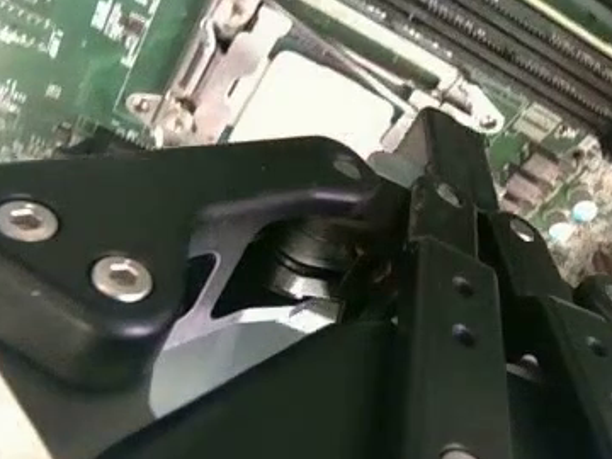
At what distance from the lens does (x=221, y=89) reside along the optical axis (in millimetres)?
204

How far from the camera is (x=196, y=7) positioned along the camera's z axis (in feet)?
0.634

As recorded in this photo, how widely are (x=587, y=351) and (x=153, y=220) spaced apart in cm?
6.0

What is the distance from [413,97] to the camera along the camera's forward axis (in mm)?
195

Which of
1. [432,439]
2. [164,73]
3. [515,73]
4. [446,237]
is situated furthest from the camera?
[164,73]

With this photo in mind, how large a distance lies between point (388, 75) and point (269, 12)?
38 millimetres

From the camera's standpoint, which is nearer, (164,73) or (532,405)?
(532,405)

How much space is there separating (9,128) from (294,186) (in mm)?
168

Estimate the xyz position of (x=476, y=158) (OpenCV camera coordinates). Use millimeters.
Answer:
(38, -16, 145)

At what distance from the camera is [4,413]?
0.075 meters

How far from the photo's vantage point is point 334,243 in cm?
11.4

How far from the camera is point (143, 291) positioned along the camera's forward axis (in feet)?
0.251

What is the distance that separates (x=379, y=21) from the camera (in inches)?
7.29

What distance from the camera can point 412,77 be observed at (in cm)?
19.5

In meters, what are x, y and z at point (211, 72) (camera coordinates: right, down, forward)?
(-0.027, -0.046, 0.201)

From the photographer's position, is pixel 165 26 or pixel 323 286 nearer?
pixel 323 286

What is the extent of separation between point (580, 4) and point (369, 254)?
0.088 metres

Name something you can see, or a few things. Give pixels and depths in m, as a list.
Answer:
- cpu (310, 99): 0.200 m
